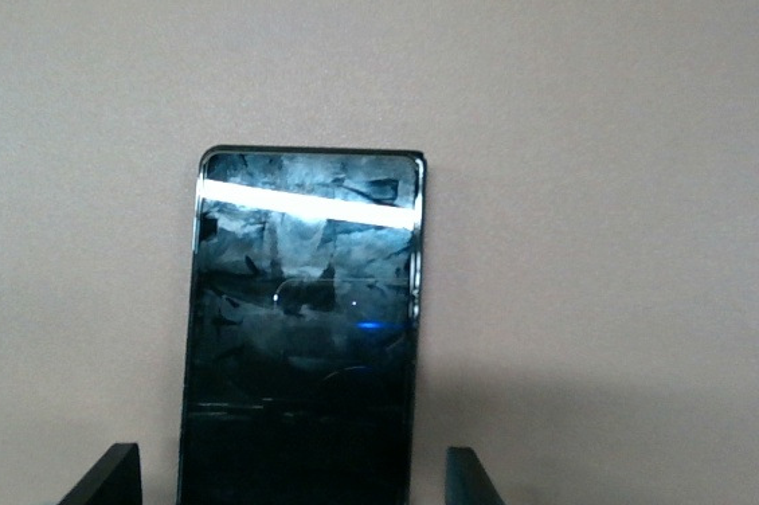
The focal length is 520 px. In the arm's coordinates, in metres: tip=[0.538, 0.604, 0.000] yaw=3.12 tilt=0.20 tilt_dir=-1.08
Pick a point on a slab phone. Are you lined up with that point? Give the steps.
Slab phone: pixel (300, 376)
Going straight down, the gripper lands at: (298, 459)
Gap right in the image ≈ 0.001 m
Gap up in the image ≈ 0.026 m
Image right, in the arm's axes = (cos(yaw), sin(yaw)) = (cos(3.12), sin(3.12)) = (-1.000, 0.022)
Image up, in the arm's axes = (-sin(yaw), cos(yaw)) = (-0.022, -1.000)
Move = gap right × image right + gap up × image up = 0.001 × (-1.000, 0.022) + 0.026 × (-0.022, -1.000) = (-0.002, -0.026) m
New position = tip + move = (0.538, 0.604) + (-0.002, -0.026) = (0.536, 0.578) m
Length of the move = √((-0.002)² + (-0.026)²) = 0.026 m
Lined up (within 0.02 m)? 0.026 ≥ 0.02, so no
